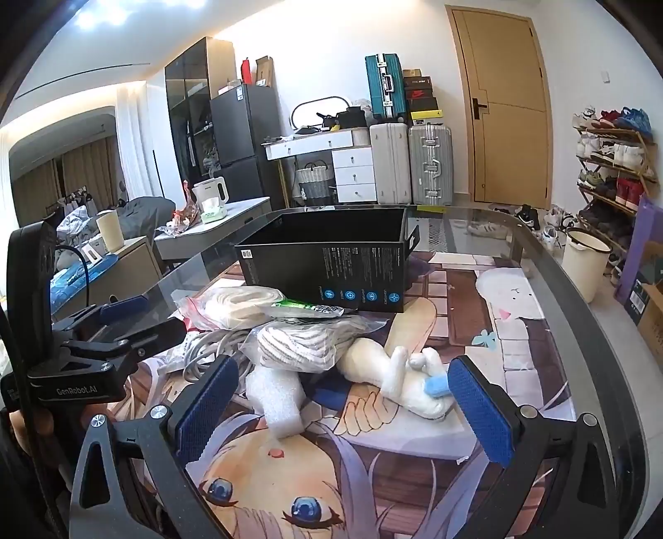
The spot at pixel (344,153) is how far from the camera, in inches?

76.0 inches.

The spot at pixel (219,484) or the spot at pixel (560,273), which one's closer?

The spot at pixel (219,484).

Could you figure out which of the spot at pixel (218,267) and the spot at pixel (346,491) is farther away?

The spot at pixel (218,267).

